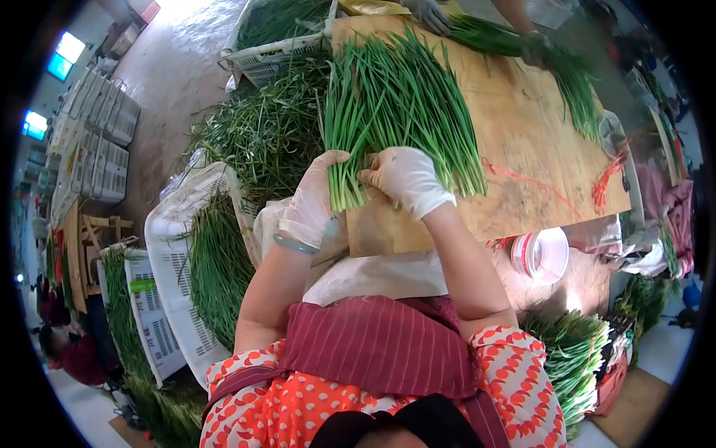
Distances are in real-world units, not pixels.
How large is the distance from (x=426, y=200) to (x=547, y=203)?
1.068 ft

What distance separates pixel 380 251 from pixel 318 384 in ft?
0.757

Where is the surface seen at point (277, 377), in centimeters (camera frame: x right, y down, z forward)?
(-8.3, 15.4, 18.0)

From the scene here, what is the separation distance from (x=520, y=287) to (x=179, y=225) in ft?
4.673

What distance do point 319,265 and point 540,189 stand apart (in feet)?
1.539

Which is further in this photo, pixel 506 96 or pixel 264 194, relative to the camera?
pixel 264 194

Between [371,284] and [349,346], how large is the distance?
0.154 metres

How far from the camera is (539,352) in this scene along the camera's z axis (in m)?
0.167

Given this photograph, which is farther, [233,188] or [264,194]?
[264,194]

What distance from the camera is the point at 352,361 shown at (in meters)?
0.186

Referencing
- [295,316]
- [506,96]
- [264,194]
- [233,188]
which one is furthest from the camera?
[264,194]

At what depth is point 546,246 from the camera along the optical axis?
2.459ft

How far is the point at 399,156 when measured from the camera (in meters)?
0.274

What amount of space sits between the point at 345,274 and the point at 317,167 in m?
0.181

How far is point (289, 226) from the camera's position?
292 mm

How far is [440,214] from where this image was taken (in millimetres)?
250

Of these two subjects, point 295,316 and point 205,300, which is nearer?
point 295,316

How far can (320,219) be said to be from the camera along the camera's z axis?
30.8cm

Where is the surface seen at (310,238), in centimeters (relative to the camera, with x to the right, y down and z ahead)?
(-6.8, 2.1, 30.4)

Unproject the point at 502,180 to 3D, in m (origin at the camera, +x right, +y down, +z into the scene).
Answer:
(0.262, -0.079, 0.362)

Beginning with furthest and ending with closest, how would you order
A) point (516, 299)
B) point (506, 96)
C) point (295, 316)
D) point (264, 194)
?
point (516, 299)
point (264, 194)
point (506, 96)
point (295, 316)

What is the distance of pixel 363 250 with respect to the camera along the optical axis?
36.6cm

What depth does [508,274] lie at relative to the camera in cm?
78.1
